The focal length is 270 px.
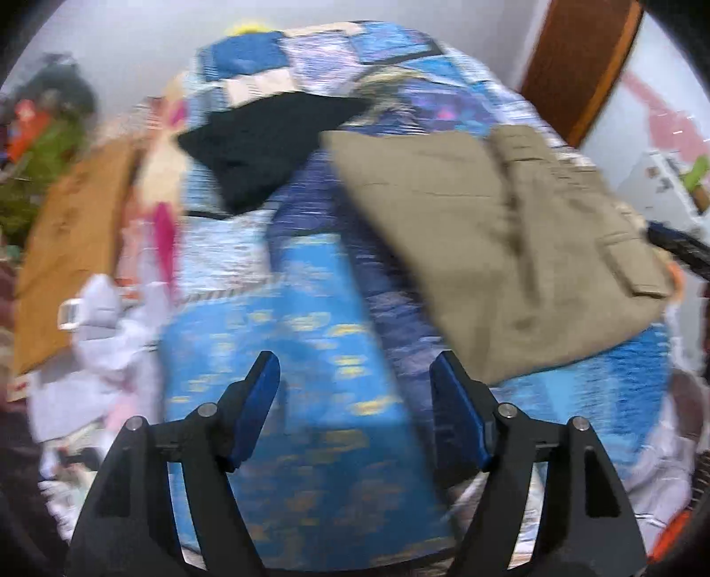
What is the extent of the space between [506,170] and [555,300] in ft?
0.366

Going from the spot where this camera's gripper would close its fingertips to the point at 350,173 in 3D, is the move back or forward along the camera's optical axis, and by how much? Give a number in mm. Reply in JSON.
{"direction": "forward", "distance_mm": 34}

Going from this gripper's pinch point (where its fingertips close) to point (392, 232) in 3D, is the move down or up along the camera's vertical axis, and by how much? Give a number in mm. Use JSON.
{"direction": "up", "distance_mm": 64}

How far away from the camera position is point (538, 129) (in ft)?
1.476

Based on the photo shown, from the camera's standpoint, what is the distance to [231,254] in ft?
0.760

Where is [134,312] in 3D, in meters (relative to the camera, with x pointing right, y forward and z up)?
(-0.299, 0.277, -0.036)

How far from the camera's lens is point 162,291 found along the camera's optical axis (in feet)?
0.814

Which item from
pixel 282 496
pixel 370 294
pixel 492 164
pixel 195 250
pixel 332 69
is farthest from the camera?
pixel 332 69

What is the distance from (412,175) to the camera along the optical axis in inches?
6.70

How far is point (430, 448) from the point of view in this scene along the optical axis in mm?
98

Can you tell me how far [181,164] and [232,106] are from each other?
18.2 cm

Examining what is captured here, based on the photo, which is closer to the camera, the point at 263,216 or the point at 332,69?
the point at 263,216

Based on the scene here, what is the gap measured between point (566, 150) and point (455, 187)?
0.480 metres

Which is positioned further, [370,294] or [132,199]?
[132,199]

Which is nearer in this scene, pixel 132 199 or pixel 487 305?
pixel 487 305

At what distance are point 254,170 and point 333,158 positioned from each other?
19.4 cm

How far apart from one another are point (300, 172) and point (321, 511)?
0.279 m

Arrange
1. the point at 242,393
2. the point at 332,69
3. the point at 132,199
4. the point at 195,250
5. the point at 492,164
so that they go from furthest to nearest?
the point at 332,69 > the point at 132,199 > the point at 195,250 > the point at 492,164 > the point at 242,393

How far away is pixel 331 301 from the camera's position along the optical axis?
0.519 feet

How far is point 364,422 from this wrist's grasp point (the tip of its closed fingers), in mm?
33

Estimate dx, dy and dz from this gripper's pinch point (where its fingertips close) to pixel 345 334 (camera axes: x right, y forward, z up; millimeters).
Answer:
(-5, 13, 9)

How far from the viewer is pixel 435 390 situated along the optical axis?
0.104 meters

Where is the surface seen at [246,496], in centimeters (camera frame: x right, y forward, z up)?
(-5.9, 10.5, -11.3)

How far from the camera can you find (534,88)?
145.6cm

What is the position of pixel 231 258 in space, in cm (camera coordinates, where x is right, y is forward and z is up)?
(-11.4, 23.0, 2.6)

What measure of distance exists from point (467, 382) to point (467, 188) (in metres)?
0.137

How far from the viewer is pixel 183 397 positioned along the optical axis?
17.3 centimetres
